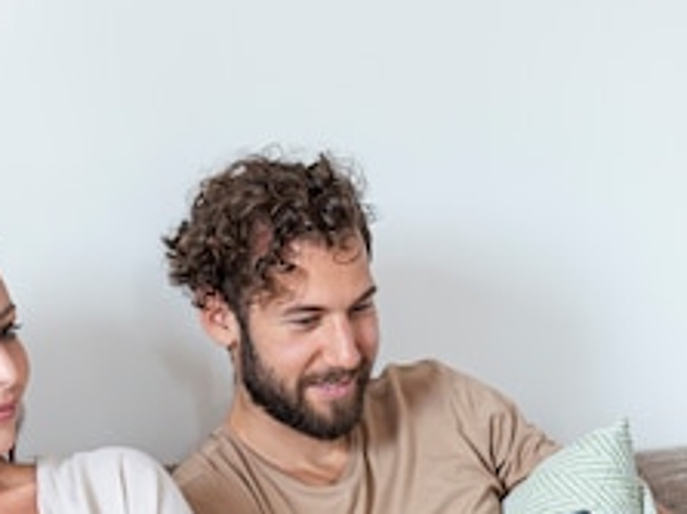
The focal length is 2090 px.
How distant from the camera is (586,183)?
2965 mm

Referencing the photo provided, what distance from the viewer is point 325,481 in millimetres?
2241

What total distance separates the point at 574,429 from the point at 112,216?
810 millimetres

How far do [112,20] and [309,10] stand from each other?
0.29 m

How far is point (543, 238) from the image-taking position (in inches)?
115

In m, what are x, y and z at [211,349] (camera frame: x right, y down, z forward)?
(-0.16, 0.11, 2.57)

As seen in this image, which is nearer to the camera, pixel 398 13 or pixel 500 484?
pixel 500 484

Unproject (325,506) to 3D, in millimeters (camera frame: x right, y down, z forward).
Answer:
(-20, 265, 2209)

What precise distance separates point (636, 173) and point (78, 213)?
3.00 ft

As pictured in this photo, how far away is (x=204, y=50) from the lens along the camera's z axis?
8.49ft

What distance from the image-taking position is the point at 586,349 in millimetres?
2971

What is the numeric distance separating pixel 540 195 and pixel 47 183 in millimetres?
769

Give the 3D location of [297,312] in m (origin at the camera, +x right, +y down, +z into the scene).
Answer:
(-0.05, 0.06, 2.20)

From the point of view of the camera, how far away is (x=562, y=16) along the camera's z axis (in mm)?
2941

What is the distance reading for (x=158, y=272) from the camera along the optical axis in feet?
8.34

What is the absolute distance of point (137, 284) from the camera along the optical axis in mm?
2528

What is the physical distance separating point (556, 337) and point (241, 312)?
811 millimetres

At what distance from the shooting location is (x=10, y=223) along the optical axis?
2436 millimetres

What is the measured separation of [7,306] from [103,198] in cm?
49
